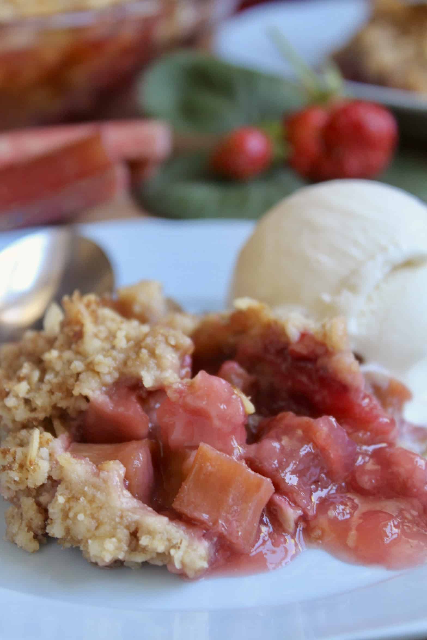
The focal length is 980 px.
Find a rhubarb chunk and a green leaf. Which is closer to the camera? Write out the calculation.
Rhubarb chunk: at (223, 497), depth ≈ 21.6 cm
Green leaf: at (211, 192), depth ≈ 39.9 cm
Compare the depths: 21.6 < 39.9
Closer: rhubarb chunk
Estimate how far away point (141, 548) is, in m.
0.211
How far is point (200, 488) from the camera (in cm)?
21.6
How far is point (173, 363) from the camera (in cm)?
23.0
